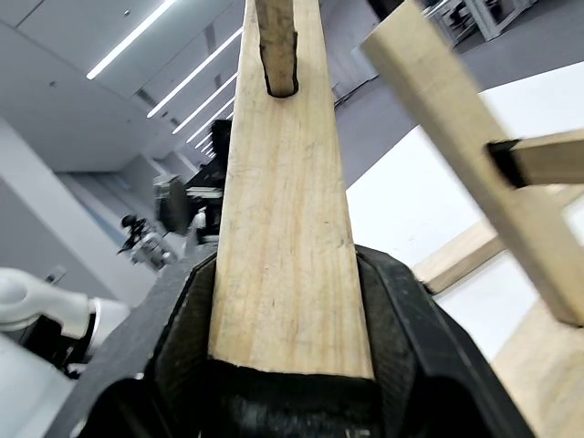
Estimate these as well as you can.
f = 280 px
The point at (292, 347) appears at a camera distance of 0.070 meters.
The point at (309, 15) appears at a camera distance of 0.134 meters.
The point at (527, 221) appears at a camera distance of 0.163 meters.
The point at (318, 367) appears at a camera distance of 0.068 meters.
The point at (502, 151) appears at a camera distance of 0.151 meters.
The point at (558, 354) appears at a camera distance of 0.171 meters.
